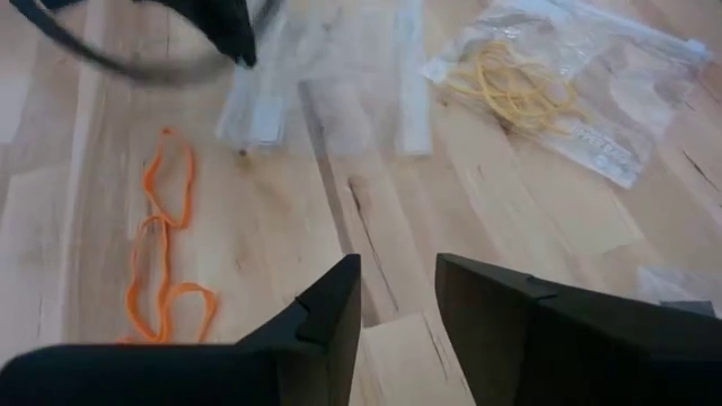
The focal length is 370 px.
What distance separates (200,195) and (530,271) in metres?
0.217

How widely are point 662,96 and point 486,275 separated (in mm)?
277

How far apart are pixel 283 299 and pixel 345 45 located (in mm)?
212

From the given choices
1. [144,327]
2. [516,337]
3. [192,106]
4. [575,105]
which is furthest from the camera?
[192,106]

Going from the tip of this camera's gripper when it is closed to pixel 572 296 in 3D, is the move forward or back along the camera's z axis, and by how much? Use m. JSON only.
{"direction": "back", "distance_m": 0.047}

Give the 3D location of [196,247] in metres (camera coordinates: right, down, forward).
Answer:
(-0.106, 0.027, 0.233)

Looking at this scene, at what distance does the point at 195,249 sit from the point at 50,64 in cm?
24.6

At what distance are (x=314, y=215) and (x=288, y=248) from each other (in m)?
0.027

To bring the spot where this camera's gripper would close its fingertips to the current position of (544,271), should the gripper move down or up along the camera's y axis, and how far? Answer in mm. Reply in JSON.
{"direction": "down", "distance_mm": 20}

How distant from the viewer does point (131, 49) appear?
1.064 feet

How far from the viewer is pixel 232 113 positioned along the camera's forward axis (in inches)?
11.07

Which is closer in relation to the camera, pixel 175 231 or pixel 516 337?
pixel 516 337

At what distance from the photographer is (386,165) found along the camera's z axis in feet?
0.821

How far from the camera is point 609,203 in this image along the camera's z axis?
227mm

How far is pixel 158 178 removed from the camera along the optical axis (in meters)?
0.259

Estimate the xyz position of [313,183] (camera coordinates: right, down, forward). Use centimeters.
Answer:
(-3.4, -1.5, 24.8)

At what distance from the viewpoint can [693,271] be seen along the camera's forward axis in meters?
0.205

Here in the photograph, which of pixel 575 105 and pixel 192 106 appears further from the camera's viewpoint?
pixel 192 106

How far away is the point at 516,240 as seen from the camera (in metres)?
0.220

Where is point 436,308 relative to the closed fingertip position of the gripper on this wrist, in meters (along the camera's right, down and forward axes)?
(0.031, 0.040, 0.096)

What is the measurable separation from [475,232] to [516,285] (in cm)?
15.9

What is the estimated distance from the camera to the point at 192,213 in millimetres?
244

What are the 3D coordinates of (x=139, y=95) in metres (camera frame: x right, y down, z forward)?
(-0.183, -0.090, 0.298)

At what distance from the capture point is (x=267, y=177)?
0.253 metres

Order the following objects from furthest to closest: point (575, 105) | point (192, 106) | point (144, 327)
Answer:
point (192, 106)
point (575, 105)
point (144, 327)

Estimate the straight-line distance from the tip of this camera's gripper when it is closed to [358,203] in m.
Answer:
0.132

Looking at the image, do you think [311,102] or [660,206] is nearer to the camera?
[660,206]
